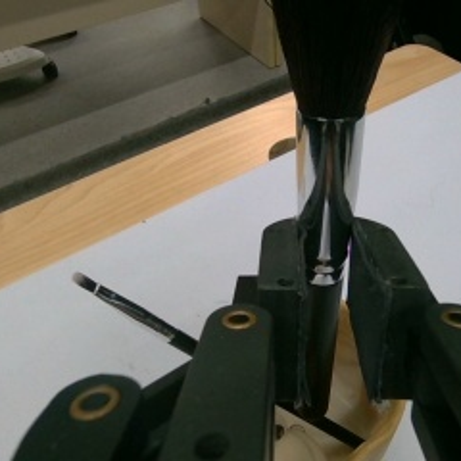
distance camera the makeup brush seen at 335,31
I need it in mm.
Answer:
68 millimetres.
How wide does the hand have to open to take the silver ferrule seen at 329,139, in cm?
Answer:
1.2 centimetres.
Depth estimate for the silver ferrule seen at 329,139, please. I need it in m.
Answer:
0.079 metres.
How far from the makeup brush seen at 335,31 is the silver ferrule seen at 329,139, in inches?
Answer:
0.7 inches.
